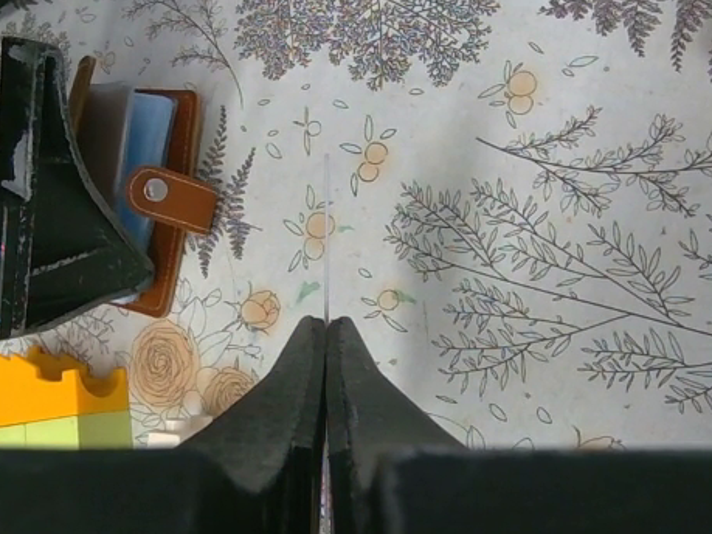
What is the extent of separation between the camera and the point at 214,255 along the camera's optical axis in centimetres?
29.5

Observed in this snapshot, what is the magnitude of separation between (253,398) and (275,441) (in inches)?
0.71

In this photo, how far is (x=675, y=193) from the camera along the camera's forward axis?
0.725ft

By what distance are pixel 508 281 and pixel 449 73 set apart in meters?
0.083

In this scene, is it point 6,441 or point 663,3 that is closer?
point 663,3

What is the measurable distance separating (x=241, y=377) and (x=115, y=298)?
0.063 m

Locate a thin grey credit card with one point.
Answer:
(326, 242)

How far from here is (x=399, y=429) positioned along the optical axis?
0.278ft

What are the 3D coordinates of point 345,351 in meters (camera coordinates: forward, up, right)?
(0.118, -0.015, -0.002)

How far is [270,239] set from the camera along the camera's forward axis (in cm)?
28.4

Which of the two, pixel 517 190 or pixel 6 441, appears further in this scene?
pixel 6 441

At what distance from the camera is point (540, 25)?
0.245m

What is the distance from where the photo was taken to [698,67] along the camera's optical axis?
0.222m

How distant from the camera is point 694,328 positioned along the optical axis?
0.215 m

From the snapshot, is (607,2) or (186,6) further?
(186,6)

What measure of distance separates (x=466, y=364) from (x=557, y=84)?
4.13 inches

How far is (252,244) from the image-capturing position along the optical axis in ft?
0.943

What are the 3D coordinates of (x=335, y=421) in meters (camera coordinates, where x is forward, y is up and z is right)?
(0.088, -0.020, -0.003)

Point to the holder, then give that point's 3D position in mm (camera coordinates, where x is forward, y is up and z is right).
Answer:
(171,204), at (280, 27, -78)
